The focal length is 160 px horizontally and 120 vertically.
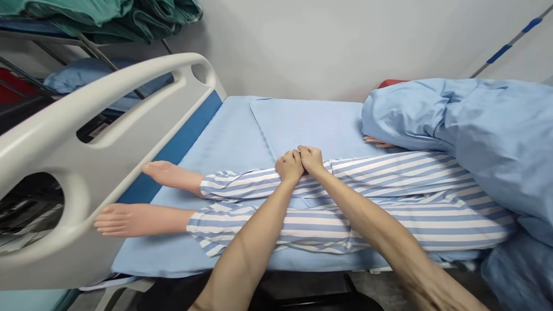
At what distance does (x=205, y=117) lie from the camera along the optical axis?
723 millimetres

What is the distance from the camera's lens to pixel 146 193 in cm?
47.3

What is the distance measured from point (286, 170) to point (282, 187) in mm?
63

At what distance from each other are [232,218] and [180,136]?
0.400m

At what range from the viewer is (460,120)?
0.989 feet

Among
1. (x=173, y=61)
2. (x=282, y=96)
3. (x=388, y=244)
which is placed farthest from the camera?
(x=282, y=96)

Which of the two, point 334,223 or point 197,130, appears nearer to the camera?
point 334,223

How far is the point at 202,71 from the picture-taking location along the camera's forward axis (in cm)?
68.8

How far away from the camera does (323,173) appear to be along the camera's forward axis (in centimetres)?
34.9

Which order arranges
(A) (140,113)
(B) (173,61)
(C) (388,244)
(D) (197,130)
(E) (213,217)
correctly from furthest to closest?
(D) (197,130) → (B) (173,61) → (A) (140,113) → (E) (213,217) → (C) (388,244)

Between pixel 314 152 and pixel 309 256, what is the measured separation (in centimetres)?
31.7

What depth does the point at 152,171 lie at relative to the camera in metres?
0.379

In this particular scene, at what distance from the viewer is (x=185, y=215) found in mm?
375

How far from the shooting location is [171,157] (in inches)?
21.64

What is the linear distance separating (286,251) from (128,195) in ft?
1.314

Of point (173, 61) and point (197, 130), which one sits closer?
point (173, 61)

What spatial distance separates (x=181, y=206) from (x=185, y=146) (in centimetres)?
25.6

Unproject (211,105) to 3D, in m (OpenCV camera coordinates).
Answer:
(-0.270, -0.287, 0.762)

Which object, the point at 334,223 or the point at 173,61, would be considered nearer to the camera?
the point at 334,223

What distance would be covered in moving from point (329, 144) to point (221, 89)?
0.650 meters

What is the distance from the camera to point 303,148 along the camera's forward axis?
405 mm

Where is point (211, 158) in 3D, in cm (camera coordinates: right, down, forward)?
(-20.8, 1.3, 58.6)

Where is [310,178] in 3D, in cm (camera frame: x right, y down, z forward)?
(9.9, 8.4, 42.8)
